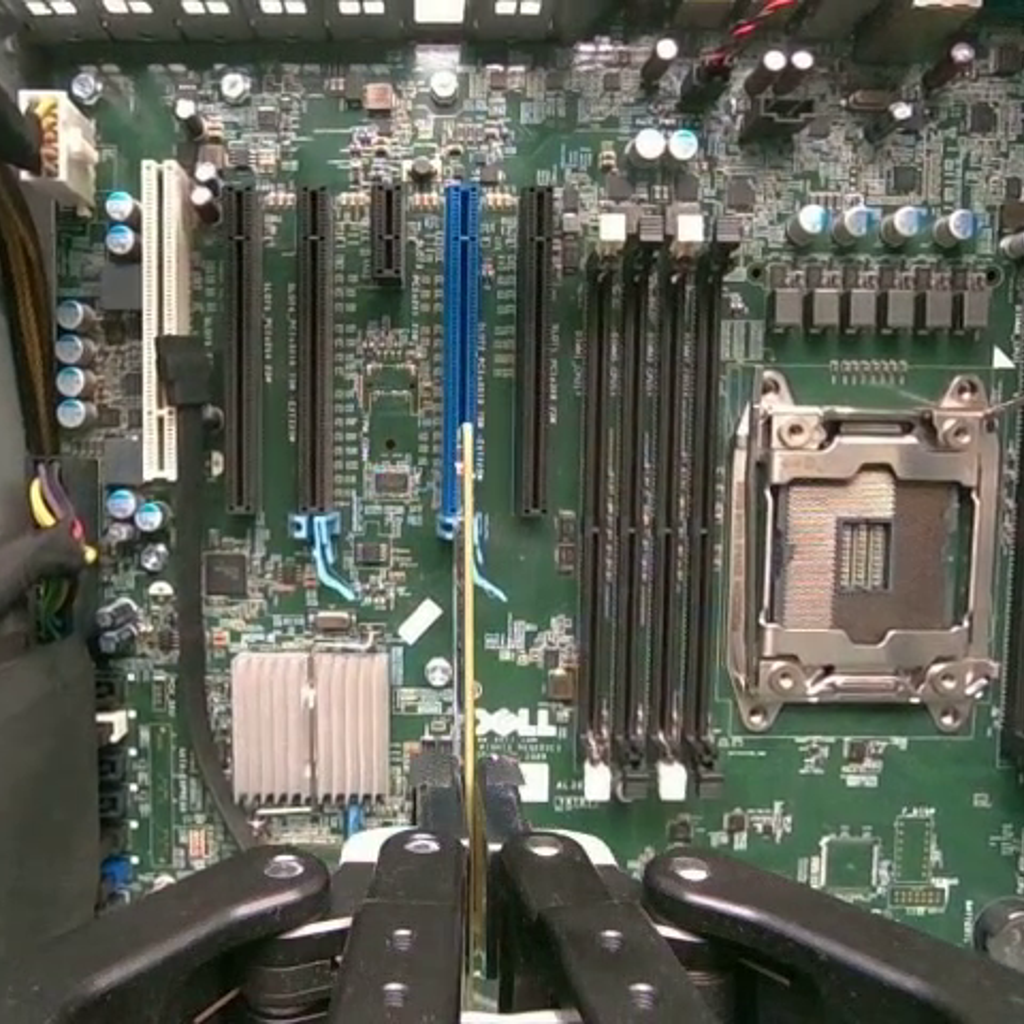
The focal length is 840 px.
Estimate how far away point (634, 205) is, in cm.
23.2
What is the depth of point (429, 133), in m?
0.236
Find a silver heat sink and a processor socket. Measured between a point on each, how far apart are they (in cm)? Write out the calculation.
Silver heat sink: at (312, 724), depth ~ 24.0 cm
Processor socket: at (860, 547), depth ~ 24.0 cm
Offset across the image ~ 16.5 cm
Depth offset = 24.0 - 24.0 = 0.0 cm
Straight-line distance = sqrt(offset across the image**2 + depth offset**2) = sqrt(16.5**2 + 0.0**2) = 16.5 cm
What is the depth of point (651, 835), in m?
0.248
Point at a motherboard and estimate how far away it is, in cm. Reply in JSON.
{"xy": [376, 276], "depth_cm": 22.8}
